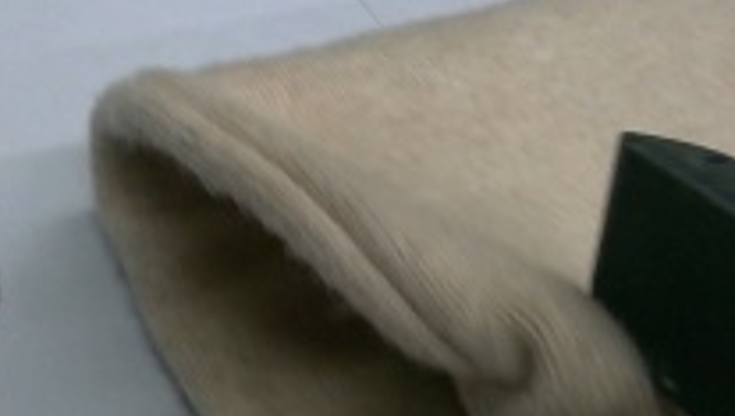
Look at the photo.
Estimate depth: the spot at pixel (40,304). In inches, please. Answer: 5.2 in
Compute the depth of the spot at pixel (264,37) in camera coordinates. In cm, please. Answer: 18.9 cm
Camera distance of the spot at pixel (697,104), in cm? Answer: 20.1 cm
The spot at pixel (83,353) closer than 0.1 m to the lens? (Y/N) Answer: N
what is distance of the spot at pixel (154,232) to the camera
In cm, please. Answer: 12.9 cm
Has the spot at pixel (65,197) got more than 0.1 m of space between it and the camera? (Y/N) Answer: Y
